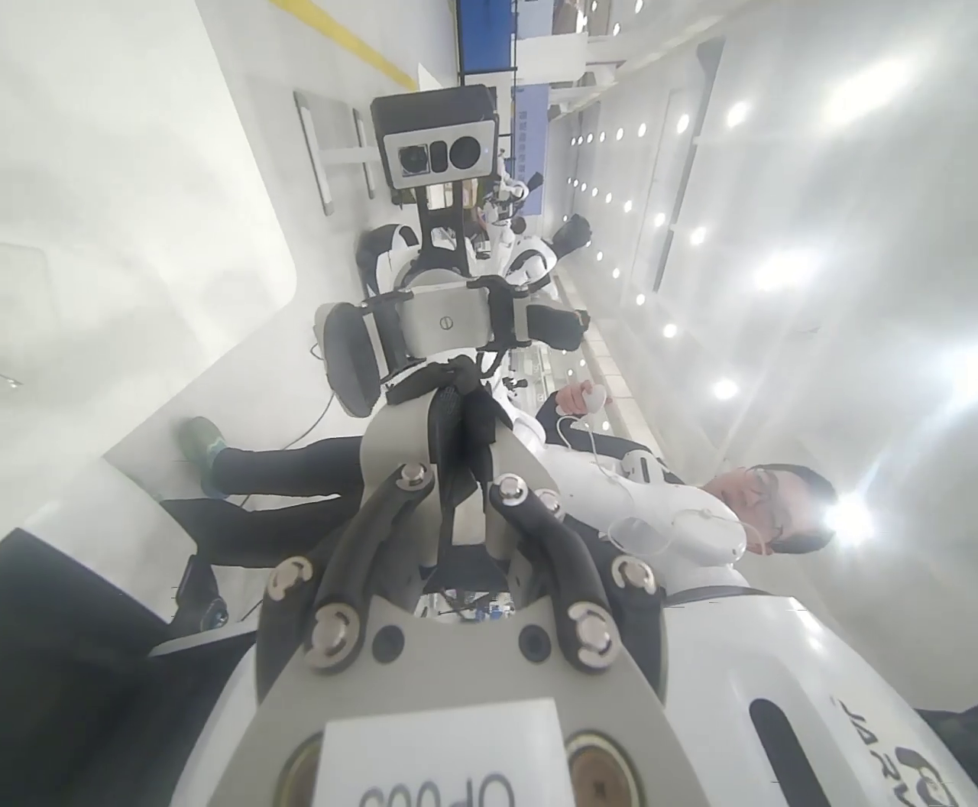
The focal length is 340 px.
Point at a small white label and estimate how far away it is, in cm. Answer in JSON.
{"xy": [497, 755], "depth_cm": 4.5}
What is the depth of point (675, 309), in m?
5.341
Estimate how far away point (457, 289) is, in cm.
20.7
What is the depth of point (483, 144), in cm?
18.7
